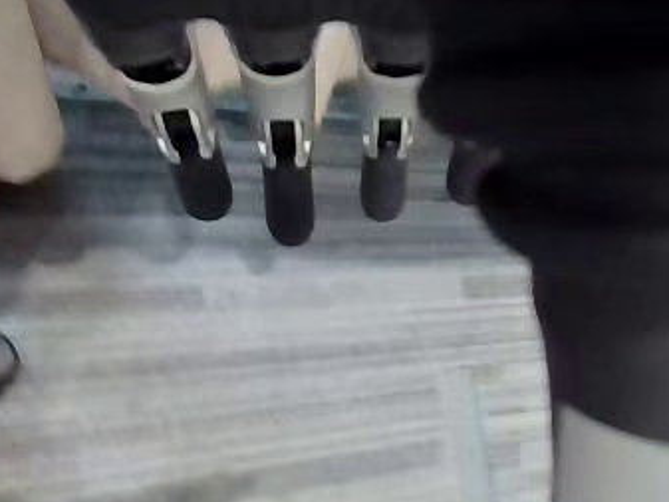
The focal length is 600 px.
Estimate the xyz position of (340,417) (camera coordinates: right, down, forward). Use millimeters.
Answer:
(7, 171, 595)

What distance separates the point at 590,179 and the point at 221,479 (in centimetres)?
53.8

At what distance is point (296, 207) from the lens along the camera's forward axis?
0.677 ft

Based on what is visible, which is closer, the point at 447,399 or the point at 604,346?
the point at 604,346

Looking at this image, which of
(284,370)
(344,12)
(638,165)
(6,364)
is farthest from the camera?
(284,370)

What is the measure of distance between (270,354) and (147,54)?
0.515 m

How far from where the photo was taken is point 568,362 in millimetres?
67

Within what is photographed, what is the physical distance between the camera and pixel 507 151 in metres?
0.064

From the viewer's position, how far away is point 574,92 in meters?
0.056

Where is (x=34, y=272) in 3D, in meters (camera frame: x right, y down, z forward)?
(-0.274, 0.022, 0.559)

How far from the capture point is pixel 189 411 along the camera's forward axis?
550 mm

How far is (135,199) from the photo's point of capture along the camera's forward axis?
0.622 m

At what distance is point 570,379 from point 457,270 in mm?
666

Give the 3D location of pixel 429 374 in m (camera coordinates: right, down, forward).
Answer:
(0.106, 0.137, 0.650)

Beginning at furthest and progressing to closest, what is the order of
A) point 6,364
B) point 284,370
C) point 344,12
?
point 284,370 → point 6,364 → point 344,12

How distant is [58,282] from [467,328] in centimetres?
43.5

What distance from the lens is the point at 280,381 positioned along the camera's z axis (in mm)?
590

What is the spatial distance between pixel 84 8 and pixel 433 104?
0.050 meters

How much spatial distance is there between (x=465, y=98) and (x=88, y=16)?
0.180 feet

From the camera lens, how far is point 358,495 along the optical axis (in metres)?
0.568

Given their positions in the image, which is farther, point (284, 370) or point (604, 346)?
point (284, 370)

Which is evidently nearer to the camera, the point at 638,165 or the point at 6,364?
the point at 638,165

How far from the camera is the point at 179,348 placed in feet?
1.875
